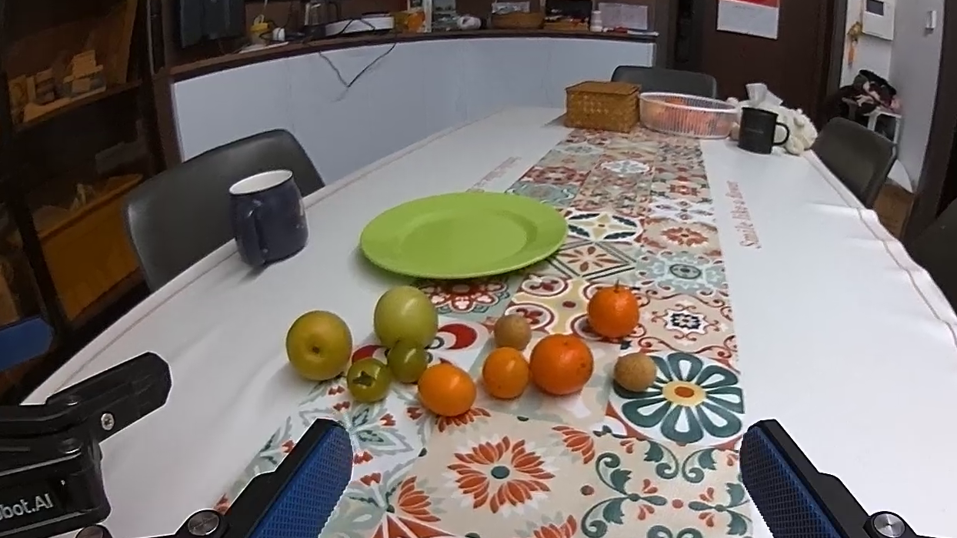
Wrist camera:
Was the camera aimed too far right to have the small tan fruit at [635, 371] centred? Answer in JSON. -> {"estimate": "no"}
Poking the small tan fruit at [635, 371] so it moves toward the image's vertical centre line: left or right side? Answer in JSON. -> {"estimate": "right"}
